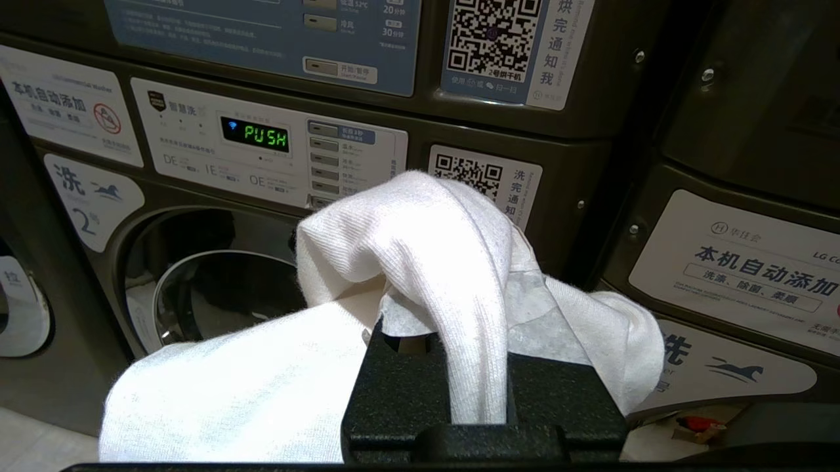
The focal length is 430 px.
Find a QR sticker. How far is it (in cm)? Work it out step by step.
Location: (494, 23)
Edges: (451, 27), (533, 41)
Span in the image = sqrt((533 - 451)^2 + (41 - 27)^2) = 83 px
Physical span: about 6.1 cm
Depth = focal length * physical span / span in the image = 430 * 6.1 / 83 = 31.6 cm
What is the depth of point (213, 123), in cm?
40.6
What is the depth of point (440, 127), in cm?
36.0
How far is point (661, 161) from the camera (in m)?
0.345
